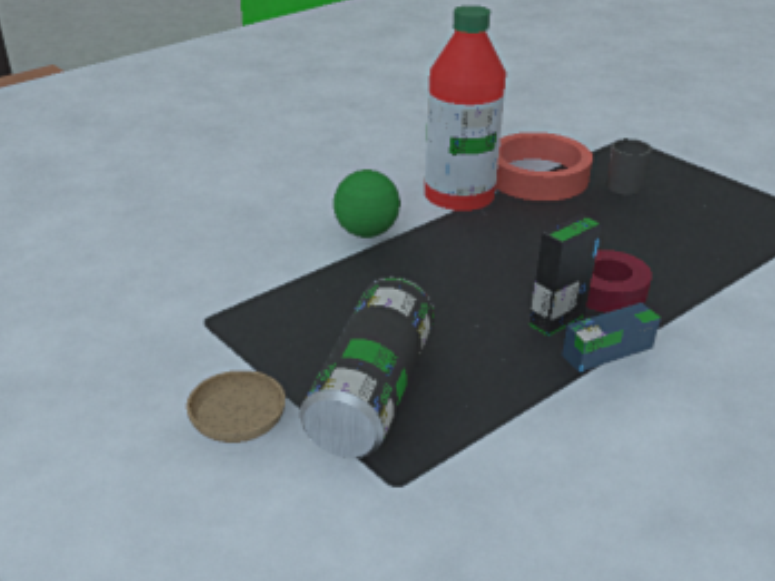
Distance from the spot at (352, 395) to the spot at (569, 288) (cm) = 20.3
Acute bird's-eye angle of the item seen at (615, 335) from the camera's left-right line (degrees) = 26
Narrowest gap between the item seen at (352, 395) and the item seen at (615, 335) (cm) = 9.1
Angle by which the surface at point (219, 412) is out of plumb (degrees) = 90
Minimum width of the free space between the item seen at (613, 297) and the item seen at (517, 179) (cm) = 12.0
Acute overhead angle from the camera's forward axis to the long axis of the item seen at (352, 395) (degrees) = 16
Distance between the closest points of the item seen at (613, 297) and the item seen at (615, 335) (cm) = 2.6
